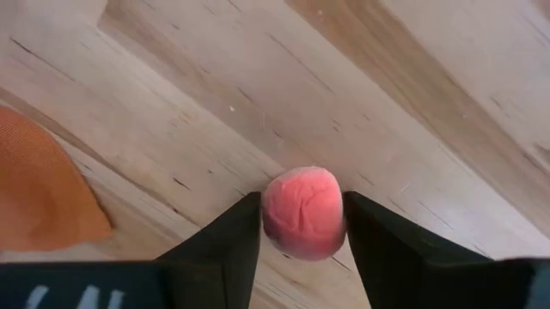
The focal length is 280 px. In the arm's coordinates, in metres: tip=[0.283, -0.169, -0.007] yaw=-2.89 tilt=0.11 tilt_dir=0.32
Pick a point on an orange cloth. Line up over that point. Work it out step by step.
Orange cloth: at (52, 215)
Going straight down, the gripper lands at: (307, 202)
Gap right in the image ≈ -0.104 m
Gap up in the image ≈ -0.008 m
Image right, in the arm's axes = (cos(yaw), sin(yaw)) = (cos(-2.89), sin(-2.89)) = (-0.969, -0.249)
Image up, in the arm's axes = (-sin(yaw), cos(yaw)) = (0.249, -0.969)
Move = gap right · image right + gap up · image up = -0.104 · (-0.969, -0.249) + (-0.008) · (0.249, -0.969) = (0.099, 0.034) m
Target = tip + move = (0.283, -0.169) + (0.099, 0.034) = (0.382, -0.135) m
Length of the move = √(0.099² + 0.034²) = 0.105 m
Lined up before moving (within 0.02 m)? 0.105 ≥ 0.02, so no
